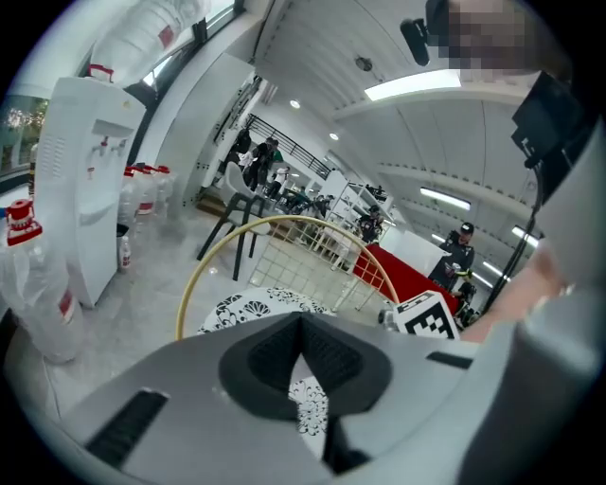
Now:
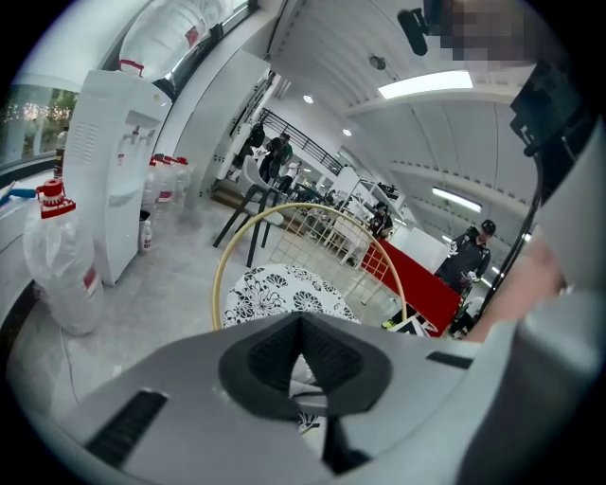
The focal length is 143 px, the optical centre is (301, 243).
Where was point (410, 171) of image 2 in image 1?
[398, 173]
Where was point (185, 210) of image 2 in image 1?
[168, 221]
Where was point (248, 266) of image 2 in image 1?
[234, 279]
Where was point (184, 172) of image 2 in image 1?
[165, 182]
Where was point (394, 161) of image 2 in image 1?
[381, 163]
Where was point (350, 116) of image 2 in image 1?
[337, 120]
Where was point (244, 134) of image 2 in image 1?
[229, 141]
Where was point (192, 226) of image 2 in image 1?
[176, 239]
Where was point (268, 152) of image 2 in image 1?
[255, 158]
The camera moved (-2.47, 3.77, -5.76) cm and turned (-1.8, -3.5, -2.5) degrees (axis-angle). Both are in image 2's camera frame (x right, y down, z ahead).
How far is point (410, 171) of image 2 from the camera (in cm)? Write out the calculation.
Same point in image 1: (398, 173)
Lens distortion: too large to triangulate
Estimated depth ~ 297.8 cm
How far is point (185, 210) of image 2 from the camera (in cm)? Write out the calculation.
Same point in image 1: (168, 221)
Lens distortion: too large to triangulate
Estimated depth ~ 132.7 cm
